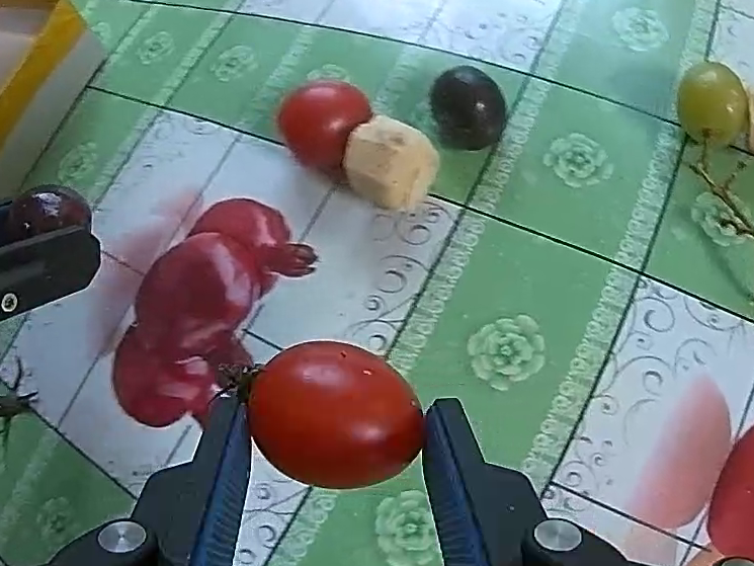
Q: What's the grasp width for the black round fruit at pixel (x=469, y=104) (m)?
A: Somewhere near 0.025 metres.
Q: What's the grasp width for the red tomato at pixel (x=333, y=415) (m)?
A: Somewhere near 0.033 metres.
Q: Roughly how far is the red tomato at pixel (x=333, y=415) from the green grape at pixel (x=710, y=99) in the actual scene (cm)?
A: It comes to 15.6 centimetres.
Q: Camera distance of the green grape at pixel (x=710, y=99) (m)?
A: Approximately 0.167 metres.
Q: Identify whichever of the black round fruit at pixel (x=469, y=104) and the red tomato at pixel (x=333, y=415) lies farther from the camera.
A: The more distant is the black round fruit.
